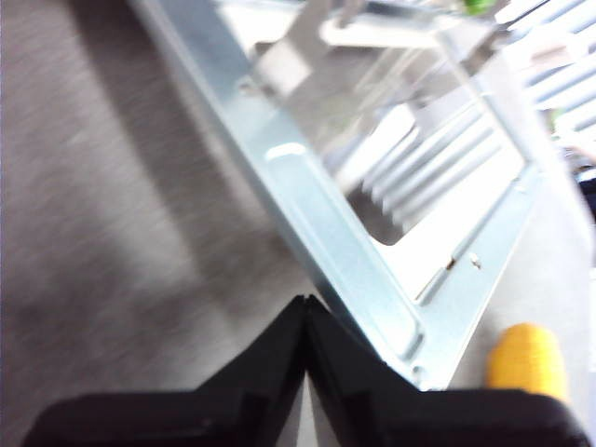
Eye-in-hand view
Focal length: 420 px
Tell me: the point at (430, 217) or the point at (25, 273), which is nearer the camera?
the point at (25, 273)
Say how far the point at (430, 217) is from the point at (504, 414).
~161 millimeters
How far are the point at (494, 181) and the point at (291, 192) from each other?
~199 millimeters
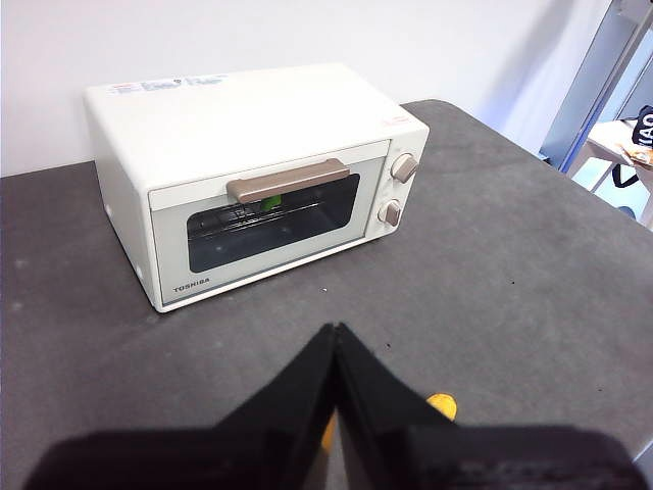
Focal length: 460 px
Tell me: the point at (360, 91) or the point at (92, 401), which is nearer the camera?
the point at (92, 401)
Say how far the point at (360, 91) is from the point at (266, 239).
~244 millimeters
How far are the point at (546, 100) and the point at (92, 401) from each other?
~1563 millimeters
